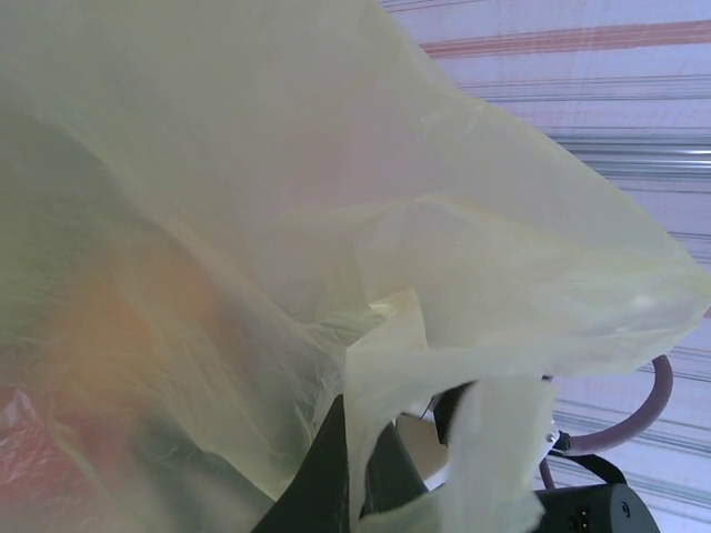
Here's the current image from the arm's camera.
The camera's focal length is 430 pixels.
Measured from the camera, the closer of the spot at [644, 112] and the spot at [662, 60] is the spot at [662, 60].
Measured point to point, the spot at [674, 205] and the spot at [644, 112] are 0.19 metres apart.
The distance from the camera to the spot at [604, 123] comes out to 0.71 metres.
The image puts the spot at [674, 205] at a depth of 0.74 metres.
